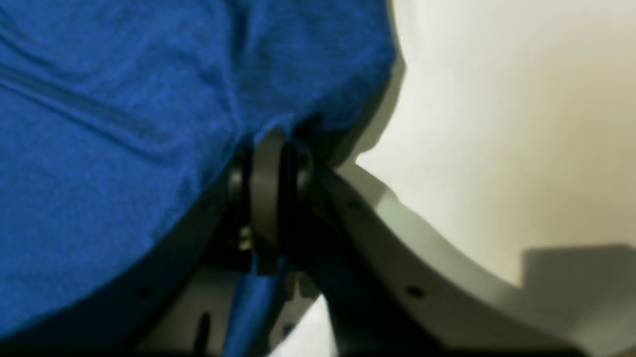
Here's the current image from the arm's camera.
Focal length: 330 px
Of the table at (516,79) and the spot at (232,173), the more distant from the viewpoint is the table at (516,79).
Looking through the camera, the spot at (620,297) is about 4.1 inches away.
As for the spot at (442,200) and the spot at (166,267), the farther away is the spot at (442,200).
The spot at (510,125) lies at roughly 4.6 inches from the camera.
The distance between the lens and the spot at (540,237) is 4.4 inches.
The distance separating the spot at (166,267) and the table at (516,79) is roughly 4.8 inches.
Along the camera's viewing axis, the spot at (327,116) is 4.9 inches out.
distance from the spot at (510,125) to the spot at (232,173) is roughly 3.7 inches
